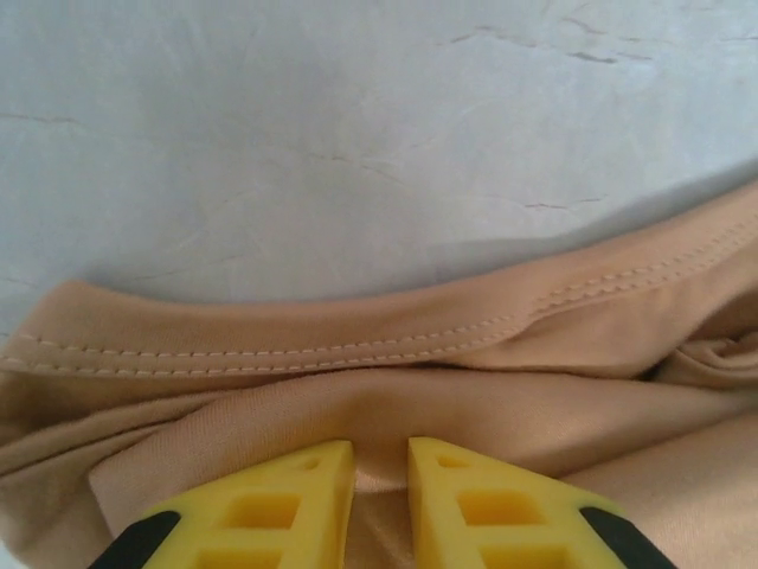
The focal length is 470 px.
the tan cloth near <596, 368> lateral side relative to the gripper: right
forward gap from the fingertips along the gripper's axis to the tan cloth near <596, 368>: 15 mm
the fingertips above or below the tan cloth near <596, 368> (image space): below
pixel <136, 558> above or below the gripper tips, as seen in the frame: below
